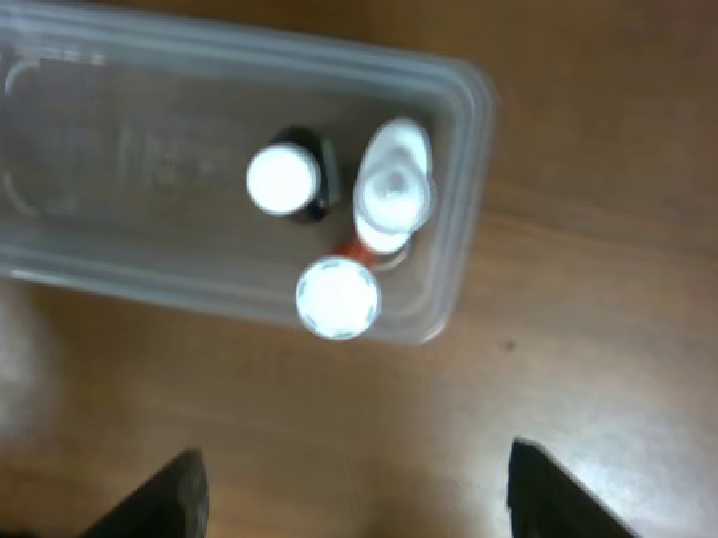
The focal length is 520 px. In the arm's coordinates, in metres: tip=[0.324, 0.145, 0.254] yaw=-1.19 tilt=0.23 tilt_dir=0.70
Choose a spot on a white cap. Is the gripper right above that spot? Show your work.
White cap: pixel (336, 288)
Going straight down, the gripper lands at: (361, 309)
Error right in the image ≈ -0.011 m
Error up in the image ≈ 0.009 m
Image right, in the arm's axes = (cos(yaw), sin(yaw)) = (cos(-1.19), sin(-1.19)) = (0.372, -0.928)
Image up, in the arm's axes = (-sin(yaw), cos(yaw)) = (0.928, 0.372)
Move = error right × image right + error up × image up = -0.011 × (0.372, -0.928) + 0.009 × (0.928, 0.372) = (0.004, 0.014) m
Target = tip + move = (0.324, 0.145) + (0.004, 0.014) = (0.328, 0.159) m
Distance to move = √(0.004² + 0.014²) = 0.015 m
Lined up (within 0.02 m)? 0.015 < 0.02, so yes
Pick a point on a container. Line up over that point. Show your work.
Container: pixel (69, 122)
Going straight down, the gripper lands at: (361, 309)
Error right in the image ≈ -0.203 m
Error up in the image ≈ 0.089 m
Image right, in the arm's axes = (cos(yaw), sin(yaw)) = (cos(-1.19), sin(-1.19)) = (0.372, -0.928)
Image up, in the arm's axes = (-sin(yaw), cos(yaw)) = (0.928, 0.372)
Move = error right × image right + error up × image up = -0.203 × (0.372, -0.928) + 0.089 × (0.928, 0.372) = (0.007, 0.221) m
Target = tip + move = (0.324, 0.145) + (0.007, 0.221) = (0.331, 0.366) m
Distance to move = √(0.007² + 0.221²) = 0.221 m
Lined up before the move (within 0.02 m)? 0.221 ≥ 0.02, so no
